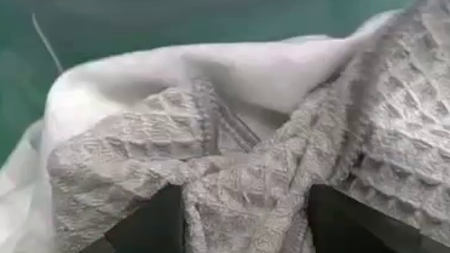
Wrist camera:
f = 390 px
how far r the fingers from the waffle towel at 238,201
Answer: 5 mm
